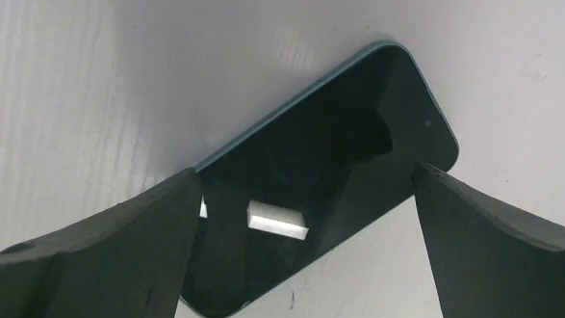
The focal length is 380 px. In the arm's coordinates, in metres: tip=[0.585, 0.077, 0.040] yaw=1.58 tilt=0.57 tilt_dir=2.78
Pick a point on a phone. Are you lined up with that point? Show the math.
Phone: at (325, 164)
Going straight down, the gripper lands at: (298, 157)
Error right in the picture ≈ 0.012 m
Error up in the picture ≈ -0.004 m
Picture right, in the arm's axes = (cos(yaw), sin(yaw)) = (cos(1.58), sin(1.58)) = (-0.009, 1.000)
Picture up, in the arm's axes = (-sin(yaw), cos(yaw)) = (-1.000, -0.009)
Move = error right × picture right + error up × picture up = 0.012 × (-0.009, 1.000) + (-0.004) × (-1.000, -0.009) = (0.004, 0.012) m
Goal = tip + move = (0.585, 0.077) + (0.004, 0.012) = (0.589, 0.089) m
Length of the move = √(0.004² + 0.012²) = 0.013 m
Lined up (within 0.02 m)? 0.013 < 0.02, so yes
